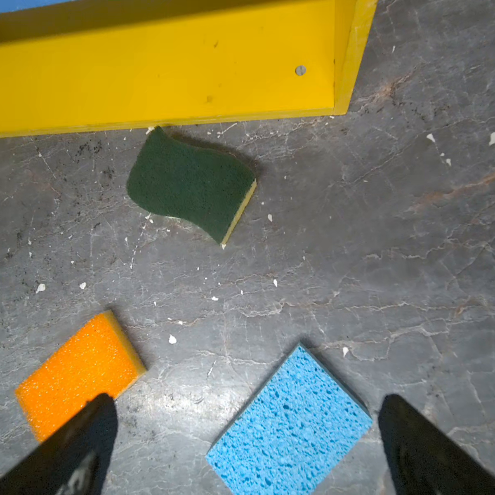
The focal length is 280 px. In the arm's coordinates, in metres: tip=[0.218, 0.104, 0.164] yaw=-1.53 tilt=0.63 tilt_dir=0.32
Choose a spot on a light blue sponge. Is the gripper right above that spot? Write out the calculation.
Light blue sponge: pixel (303, 423)
Spot straight below the gripper: (280, 332)
Gap right in the picture: about 0.018 m
Gap up in the picture: about -0.064 m
Picture right, in the arm's axes = (cos(yaw), sin(yaw)) = (cos(-1.53), sin(-1.53)) = (0.041, -0.999)
Picture up, in the arm's axes = (-sin(yaw), cos(yaw)) = (0.999, 0.041)
Move = gap right * picture right + gap up * picture up = 0.018 * (0.041, -0.999) + (-0.064) * (0.999, 0.041) = (-0.063, -0.021) m
Goal = tip + move = (0.218, 0.104) + (-0.063, -0.021) = (0.155, 0.083) m
Distance to move = sqrt((-0.063)^2 + (-0.021)^2) = 0.066 m
Lined up (within 0.02 m)? 0.066 >= 0.02, so no
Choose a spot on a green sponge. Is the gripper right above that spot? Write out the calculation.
Green sponge: pixel (190, 182)
Spot straight below the gripper: (280, 332)
Gap right in the picture: about -0.078 m
Gap up in the picture: about 0.125 m
Picture right, in the arm's axes = (cos(yaw), sin(yaw)) = (cos(-1.53), sin(-1.53)) = (0.041, -0.999)
Picture up, in the arm's axes = (-sin(yaw), cos(yaw)) = (0.999, 0.041)
Move = gap right * picture right + gap up * picture up = -0.078 * (0.041, -0.999) + 0.125 * (0.999, 0.041) = (0.122, 0.083) m
Goal = tip + move = (0.218, 0.104) + (0.122, 0.083) = (0.340, 0.187) m
Distance to move = sqrt(0.122^2 + 0.083^2) = 0.148 m
Lined up (within 0.02 m)? 0.148 >= 0.02, so no
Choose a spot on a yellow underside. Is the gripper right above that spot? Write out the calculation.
Yellow underside: pixel (86, 64)
Spot straight below the gripper: (280, 332)
Gap right in the picture: about -0.206 m
Gap up in the picture: about 0.264 m
Picture right, in the arm's axes = (cos(yaw), sin(yaw)) = (cos(-1.53), sin(-1.53)) = (0.041, -0.999)
Picture up, in the arm's axes = (-sin(yaw), cos(yaw)) = (0.999, 0.041)
Move = gap right * picture right + gap up * picture up = -0.206 * (0.041, -0.999) + 0.264 * (0.999, 0.041) = (0.255, 0.217) m
Goal = tip + move = (0.218, 0.104) + (0.255, 0.217) = (0.473, 0.321) m
Distance to move = sqrt(0.255^2 + 0.217^2) = 0.335 m
Lined up (within 0.02 m)? 0.335 >= 0.02, so no
